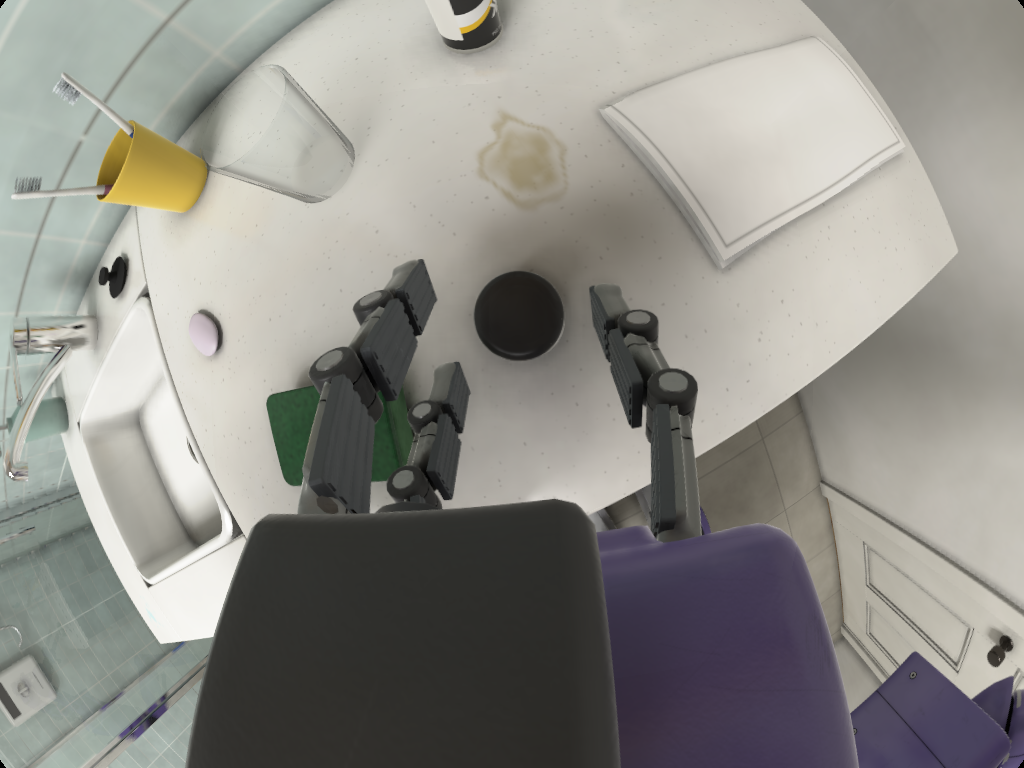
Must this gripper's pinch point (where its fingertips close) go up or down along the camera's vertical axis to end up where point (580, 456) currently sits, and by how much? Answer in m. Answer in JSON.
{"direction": "down", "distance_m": 0.062}

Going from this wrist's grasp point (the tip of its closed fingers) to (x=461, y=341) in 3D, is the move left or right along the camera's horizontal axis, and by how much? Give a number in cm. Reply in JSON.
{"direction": "left", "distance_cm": 3.4}

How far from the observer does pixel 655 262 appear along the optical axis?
21.4cm

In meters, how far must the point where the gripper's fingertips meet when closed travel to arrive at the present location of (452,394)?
0.038

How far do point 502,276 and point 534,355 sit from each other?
4.2 centimetres

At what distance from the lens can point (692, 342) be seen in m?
0.217

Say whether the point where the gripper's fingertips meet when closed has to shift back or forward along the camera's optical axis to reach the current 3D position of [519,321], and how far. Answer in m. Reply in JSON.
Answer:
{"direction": "forward", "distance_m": 0.032}

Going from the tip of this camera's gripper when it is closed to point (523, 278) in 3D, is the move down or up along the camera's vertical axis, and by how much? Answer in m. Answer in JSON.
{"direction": "up", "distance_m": 0.035}

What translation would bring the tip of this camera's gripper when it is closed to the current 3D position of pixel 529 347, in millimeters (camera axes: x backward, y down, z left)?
(-33, -1, -6)

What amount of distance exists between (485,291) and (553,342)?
0.139ft

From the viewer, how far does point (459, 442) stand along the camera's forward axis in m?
0.163

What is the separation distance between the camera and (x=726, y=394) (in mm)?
217

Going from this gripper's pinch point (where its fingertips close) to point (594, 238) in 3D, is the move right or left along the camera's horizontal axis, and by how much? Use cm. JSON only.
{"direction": "right", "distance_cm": 4.7}

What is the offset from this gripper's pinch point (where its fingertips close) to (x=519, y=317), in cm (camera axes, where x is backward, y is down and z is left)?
(-3.2, -1.5, -0.1)

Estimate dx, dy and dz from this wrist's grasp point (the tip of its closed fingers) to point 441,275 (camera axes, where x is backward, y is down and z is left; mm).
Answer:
(-78, -51, 47)

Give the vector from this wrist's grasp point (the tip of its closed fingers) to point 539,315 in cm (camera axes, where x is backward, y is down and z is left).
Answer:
(-3.1, -1.6, -1.0)

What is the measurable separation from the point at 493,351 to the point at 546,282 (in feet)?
0.142

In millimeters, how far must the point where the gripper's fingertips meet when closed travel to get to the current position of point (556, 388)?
83

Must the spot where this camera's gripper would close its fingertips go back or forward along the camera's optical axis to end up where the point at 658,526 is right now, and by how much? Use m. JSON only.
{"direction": "back", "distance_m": 0.078}

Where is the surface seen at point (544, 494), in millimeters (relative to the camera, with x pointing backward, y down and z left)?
(-238, 71, -21)
